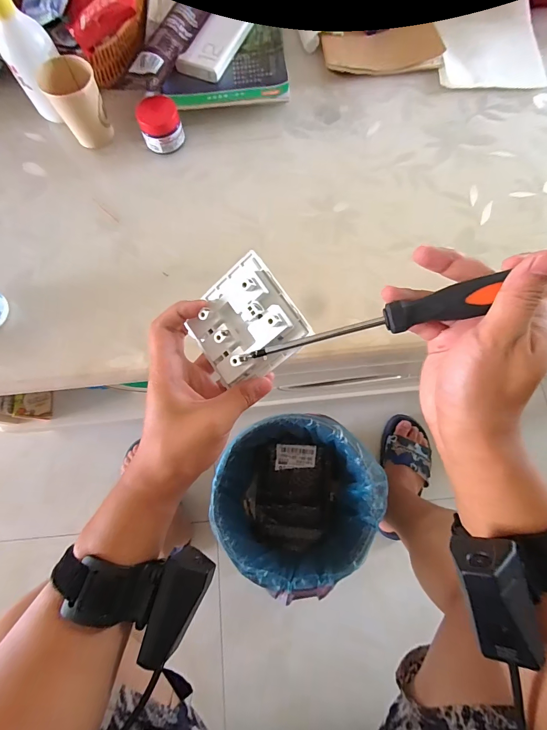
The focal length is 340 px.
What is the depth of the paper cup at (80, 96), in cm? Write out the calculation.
Edge pixels: (55, 57), (101, 148)
Real span ~ 13.8 cm
Apparent span = sqrt((101 - 55)**2 + (148 - 57)**2) = 102 px
Distance from the camera = focal length * real span / apparent span = 340 * 13.8 / 102 = 46.0 cm
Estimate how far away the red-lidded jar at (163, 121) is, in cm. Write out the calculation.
Edge pixels: (150, 95), (171, 153)
Real span ~ 8.5 cm
Apparent span = sqrt((171 - 150)**2 + (153 - 95)**2) = 62 px
Distance from the camera = focal length * real span / apparent span = 340 * 8.5 / 62 = 46.6 cm
